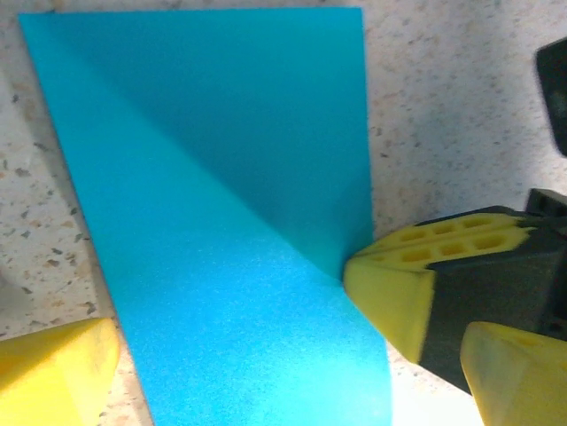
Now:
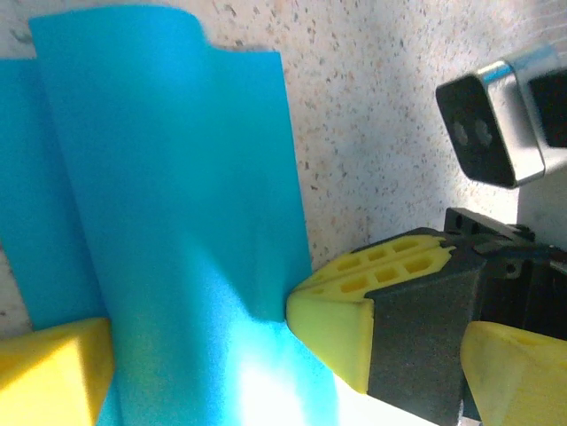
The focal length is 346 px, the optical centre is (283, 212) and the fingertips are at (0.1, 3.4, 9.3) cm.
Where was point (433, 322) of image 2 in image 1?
[499, 300]
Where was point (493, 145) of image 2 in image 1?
out of view
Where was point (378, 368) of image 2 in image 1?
[433, 340]
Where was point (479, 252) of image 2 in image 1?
[562, 235]
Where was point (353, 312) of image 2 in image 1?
[412, 282]
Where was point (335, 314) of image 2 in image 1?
[393, 282]
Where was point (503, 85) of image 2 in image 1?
out of view
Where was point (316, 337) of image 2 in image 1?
[371, 303]
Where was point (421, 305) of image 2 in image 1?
[488, 282]
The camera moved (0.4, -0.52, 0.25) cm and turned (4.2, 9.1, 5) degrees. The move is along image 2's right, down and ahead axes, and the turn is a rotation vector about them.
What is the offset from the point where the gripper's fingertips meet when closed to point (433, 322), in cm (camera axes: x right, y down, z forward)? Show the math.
Same point in image 1: (499, 300)
Lens distortion: small
Corrected for the turn = (499, 300) rotated by (-4.2, -9.1, -5) degrees = (439, 303)
Shift in y = 303 - 322 = -19 px
Pixels from centre = 303 - 212 = 91 px
Depth = (focal length × move down - pixels from centre × move ahead) / shift = (346 × (-0.52) - 91 × 0.25) / (-19) = (-179.92 - 22.75) / (-19) = -202.67 / (-19) = 10.7 cm
Right of the camera = (x - centre x) × depth / focal length = (433 - 283) × 10.7 / 346 = 4.6 cm
Down from the camera = (y - centre y) × depth / focal length = (322 - 212) × 10.7 / 346 = 3.4 cm
Offset = (right, down, depth) - fingertips = (4.6, 3.4, 10.7) - (0.1, 3.4, 9.3) = (4.5, 0.0, 1.4) cm
Between the fingers? maybe
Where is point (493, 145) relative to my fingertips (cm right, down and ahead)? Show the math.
Same point in image 1: out of view, so can't triangulate
Estimated depth ≈ 11.5 cm
Right of the camera = (x - centre x) × depth / focal length = (493 - 283) × 11.5 / 346 = 7.0 cm
Down from the camera = (y - centre y) × depth / focal length = (145 - 212) × 11.5 / 346 = -2.2 cm
Offset = (right, down, depth) - fingertips = (7.0, -2.2, 11.5) - (0.1, 3.4, 9.3) = (6.9, -5.6, 2.2) cm
Between the fingers? no
